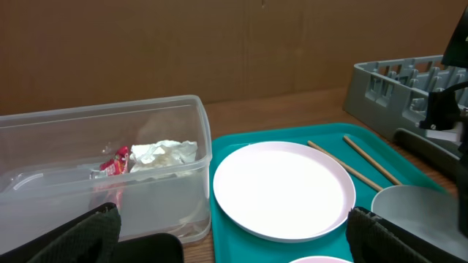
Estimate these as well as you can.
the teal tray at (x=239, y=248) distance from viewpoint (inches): 10
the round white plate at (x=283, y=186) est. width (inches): 7
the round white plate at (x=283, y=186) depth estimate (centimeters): 34
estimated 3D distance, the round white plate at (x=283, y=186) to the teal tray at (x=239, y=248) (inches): 4
